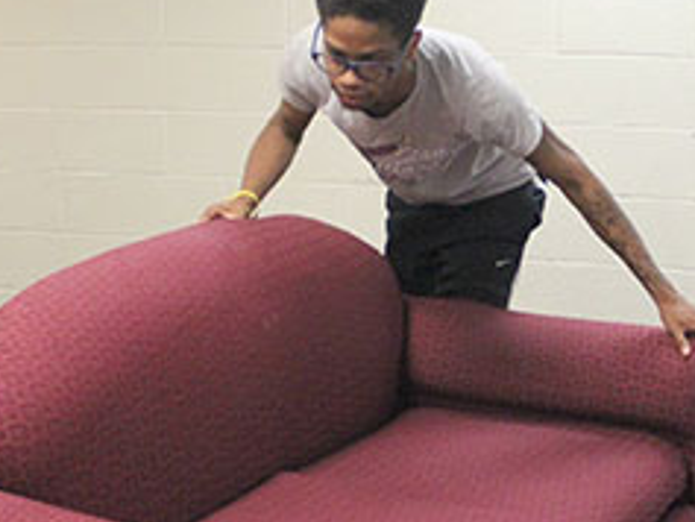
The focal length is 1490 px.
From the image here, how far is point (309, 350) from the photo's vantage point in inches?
102

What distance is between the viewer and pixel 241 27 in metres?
4.58

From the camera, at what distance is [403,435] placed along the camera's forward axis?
107 inches

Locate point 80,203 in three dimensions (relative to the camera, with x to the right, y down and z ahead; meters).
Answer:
(-0.86, -0.18, 4.87)

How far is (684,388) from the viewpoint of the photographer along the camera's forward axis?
2.68 m

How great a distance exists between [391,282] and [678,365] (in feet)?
1.90

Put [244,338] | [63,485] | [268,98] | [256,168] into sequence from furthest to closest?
[268,98]
[256,168]
[244,338]
[63,485]

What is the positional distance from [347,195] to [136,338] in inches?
94.4

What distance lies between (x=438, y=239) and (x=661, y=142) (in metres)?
1.46

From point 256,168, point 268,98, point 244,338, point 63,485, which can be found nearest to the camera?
point 63,485

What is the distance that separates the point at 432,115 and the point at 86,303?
773 millimetres

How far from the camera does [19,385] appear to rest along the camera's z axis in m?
2.06

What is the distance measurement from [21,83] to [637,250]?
2695mm

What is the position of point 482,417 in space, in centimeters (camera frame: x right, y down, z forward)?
(26, 30, 285)

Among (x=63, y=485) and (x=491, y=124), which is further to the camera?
(x=491, y=124)

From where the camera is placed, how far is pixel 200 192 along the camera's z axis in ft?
15.5

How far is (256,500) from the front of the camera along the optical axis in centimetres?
238

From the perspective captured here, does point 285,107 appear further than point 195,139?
No

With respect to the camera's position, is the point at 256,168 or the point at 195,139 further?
the point at 195,139

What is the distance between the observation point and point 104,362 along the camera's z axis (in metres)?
2.16

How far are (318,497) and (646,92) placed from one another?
7.25 ft

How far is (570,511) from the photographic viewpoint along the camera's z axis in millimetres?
2339

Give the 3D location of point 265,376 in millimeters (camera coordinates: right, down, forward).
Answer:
(-134, 190, 2463)
